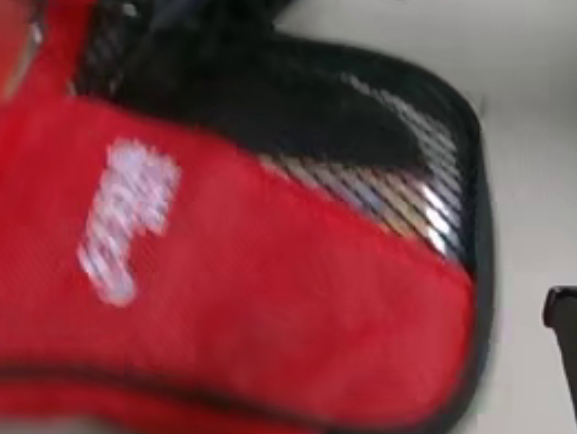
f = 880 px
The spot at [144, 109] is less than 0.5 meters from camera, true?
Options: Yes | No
Yes
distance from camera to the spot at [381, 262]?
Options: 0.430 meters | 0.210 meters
0.210 meters
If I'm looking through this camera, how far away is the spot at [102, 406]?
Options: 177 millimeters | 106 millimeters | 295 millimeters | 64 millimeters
177 millimeters
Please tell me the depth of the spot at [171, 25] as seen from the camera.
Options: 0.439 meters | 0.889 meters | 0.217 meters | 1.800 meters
0.217 meters
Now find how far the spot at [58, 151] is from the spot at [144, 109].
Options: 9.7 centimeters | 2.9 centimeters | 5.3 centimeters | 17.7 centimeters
2.9 centimeters
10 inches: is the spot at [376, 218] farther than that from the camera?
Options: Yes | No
No
